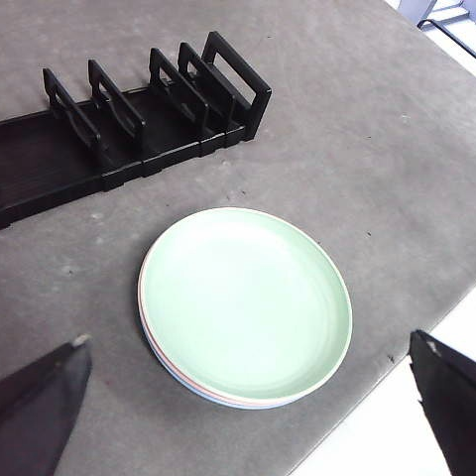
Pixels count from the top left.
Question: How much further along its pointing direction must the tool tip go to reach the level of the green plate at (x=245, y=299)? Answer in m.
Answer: Roughly 0.294 m

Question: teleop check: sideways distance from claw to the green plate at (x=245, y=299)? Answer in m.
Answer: Left: 0.007 m

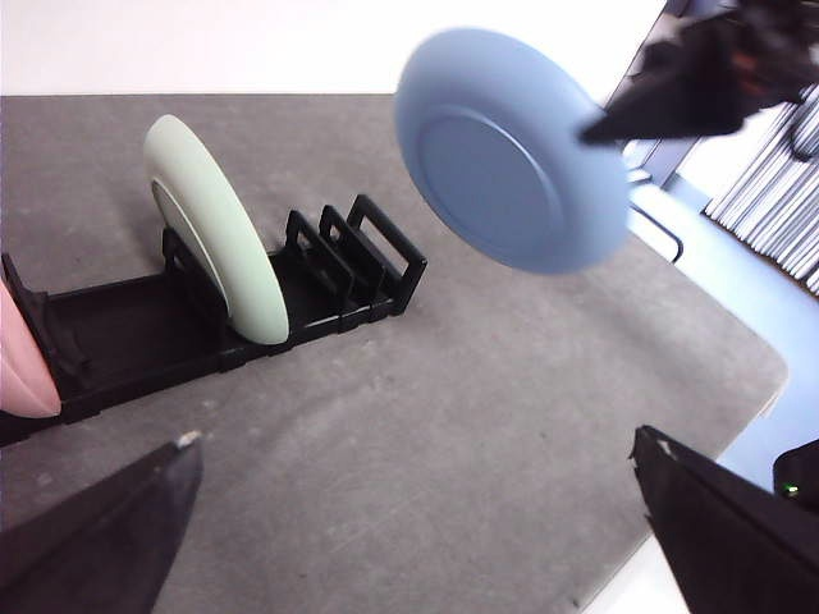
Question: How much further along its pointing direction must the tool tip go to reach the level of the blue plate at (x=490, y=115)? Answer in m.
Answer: Roughly 0.277 m

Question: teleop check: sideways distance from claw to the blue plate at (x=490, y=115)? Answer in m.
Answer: Right: 0.043 m

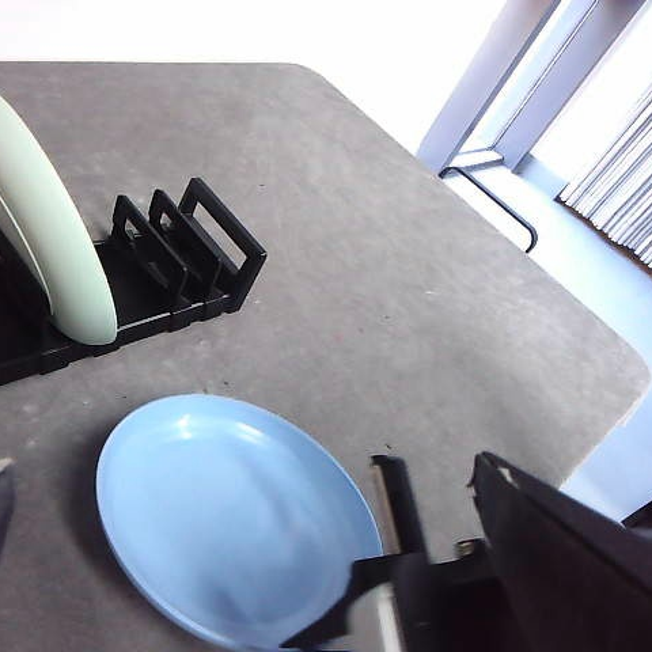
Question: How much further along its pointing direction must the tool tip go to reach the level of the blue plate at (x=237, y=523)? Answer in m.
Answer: Roughly 0.270 m

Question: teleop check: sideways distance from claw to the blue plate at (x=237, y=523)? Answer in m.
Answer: Left: 0.007 m

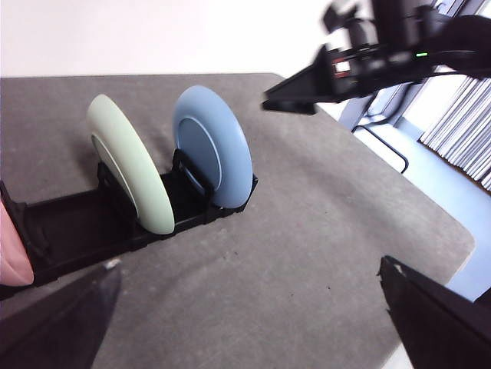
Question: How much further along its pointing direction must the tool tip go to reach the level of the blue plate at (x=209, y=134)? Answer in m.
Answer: Roughly 0.366 m

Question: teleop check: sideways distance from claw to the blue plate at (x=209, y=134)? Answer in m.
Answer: Left: 0.059 m

